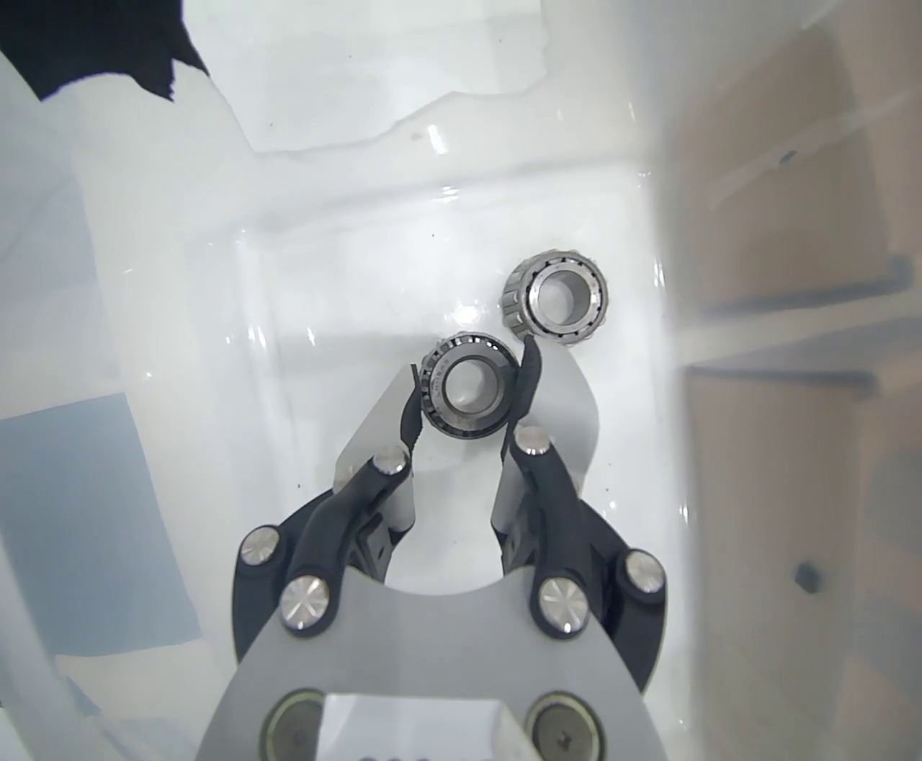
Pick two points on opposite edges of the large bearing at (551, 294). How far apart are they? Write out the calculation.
True span ≈ 4.0 cm
Edges: (504, 289), (607, 302)
Apparent span = √((607 − 504)² + (302 − 289)²) = 104 px
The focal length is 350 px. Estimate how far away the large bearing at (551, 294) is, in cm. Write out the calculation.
Depth = focal length × true span ÷ apparent span = 350 × 4.0 ÷ 104 = 13.5 cm
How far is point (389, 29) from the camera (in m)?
0.13
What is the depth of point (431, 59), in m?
0.13
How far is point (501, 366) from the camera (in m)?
0.13
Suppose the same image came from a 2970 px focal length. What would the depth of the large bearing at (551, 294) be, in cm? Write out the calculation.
Depth = focal length × true span ÷ apparent span = 2970 × 4.0 ÷ 104 = 114.2 cm
